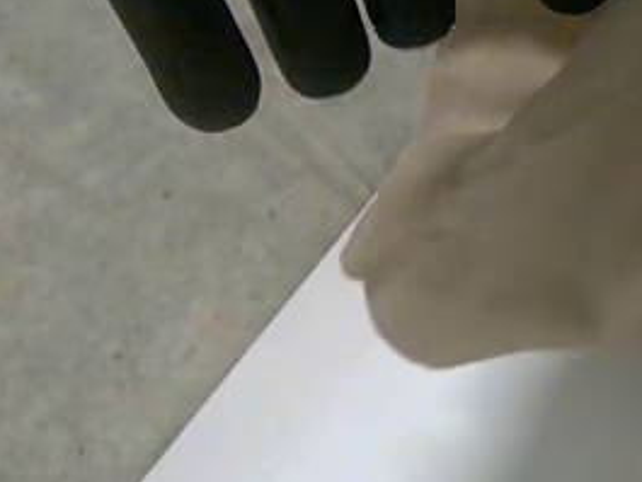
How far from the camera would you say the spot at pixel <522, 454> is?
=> 23 cm
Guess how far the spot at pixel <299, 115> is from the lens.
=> 56 cm
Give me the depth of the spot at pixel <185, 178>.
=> 53 cm
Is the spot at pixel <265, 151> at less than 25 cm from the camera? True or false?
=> false
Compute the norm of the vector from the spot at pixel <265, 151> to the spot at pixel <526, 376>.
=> 32 cm
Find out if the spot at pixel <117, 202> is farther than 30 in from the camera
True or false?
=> false
